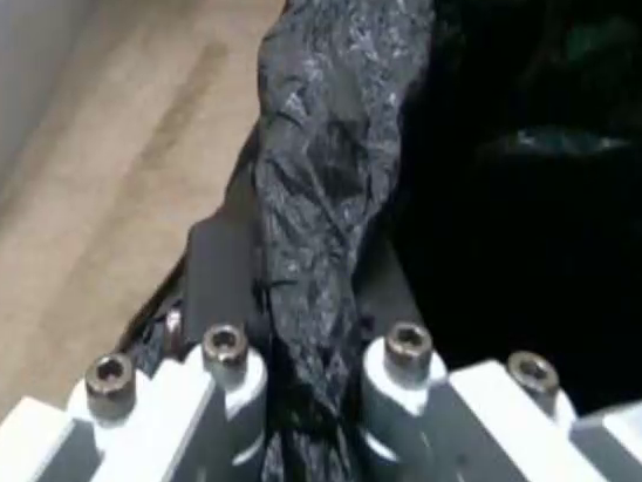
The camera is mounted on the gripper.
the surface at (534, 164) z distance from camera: 185 millimetres.
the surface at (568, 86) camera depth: 175 millimetres.
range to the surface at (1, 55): 634 millimetres.
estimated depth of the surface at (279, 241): 103 millimetres.
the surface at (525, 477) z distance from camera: 73 millimetres.
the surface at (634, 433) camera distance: 84 millimetres.
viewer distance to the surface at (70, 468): 76 millimetres.
